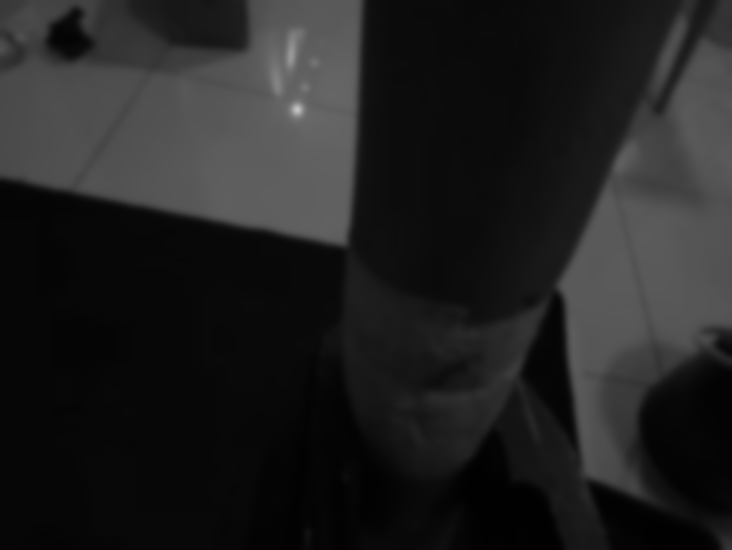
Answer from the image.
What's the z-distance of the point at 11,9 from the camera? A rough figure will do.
Roughly 104 cm from the viewpoint.
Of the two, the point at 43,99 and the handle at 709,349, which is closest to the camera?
The closer one is the handle at 709,349.
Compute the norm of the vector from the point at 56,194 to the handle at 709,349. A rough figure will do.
Best guess: 101 cm.
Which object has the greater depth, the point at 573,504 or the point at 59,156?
The point at 59,156 lies farther out.
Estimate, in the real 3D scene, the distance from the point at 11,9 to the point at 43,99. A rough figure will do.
~31 cm
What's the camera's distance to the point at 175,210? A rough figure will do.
The depth is 83 cm.
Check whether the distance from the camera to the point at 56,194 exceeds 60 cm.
yes
